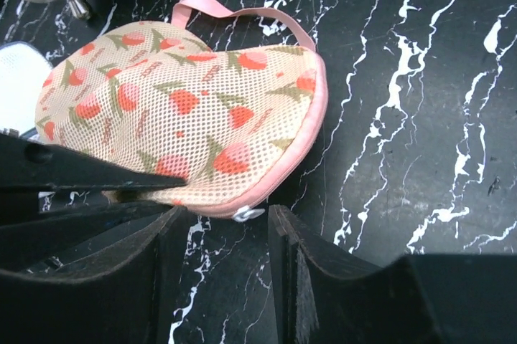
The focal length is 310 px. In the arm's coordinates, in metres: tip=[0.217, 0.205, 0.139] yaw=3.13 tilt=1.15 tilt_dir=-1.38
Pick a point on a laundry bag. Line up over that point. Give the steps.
Laundry bag: pixel (184, 107)
Spot straight below the gripper: (234, 212)
Error right in the picture ≈ -0.048 m
Error up in the picture ≈ 0.076 m
Picture right, in the arm's axes = (cos(yaw), sin(yaw)) = (cos(3.13), sin(3.13)) = (-1.000, 0.012)
Picture up, in the arm's axes = (-sin(yaw), cos(yaw)) = (-0.012, -1.000)
Move = error right × picture right + error up × picture up = -0.048 × (-1.000, 0.012) + 0.076 × (-0.012, -1.000) = (0.047, -0.077) m
Target = tip + move = (0.217, 0.205) + (0.047, -0.077) = (0.264, 0.128) m
Distance to move = √(0.047² + (-0.077)²) = 0.090 m
Lined up to begin with (within 0.02 m)? 0.090 ≥ 0.02, so no
